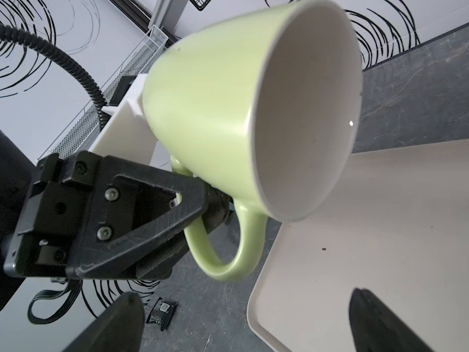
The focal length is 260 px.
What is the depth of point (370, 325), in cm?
8.1
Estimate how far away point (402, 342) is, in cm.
6.7
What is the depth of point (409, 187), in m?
0.307
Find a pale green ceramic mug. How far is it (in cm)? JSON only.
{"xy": [251, 90], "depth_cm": 7.8}
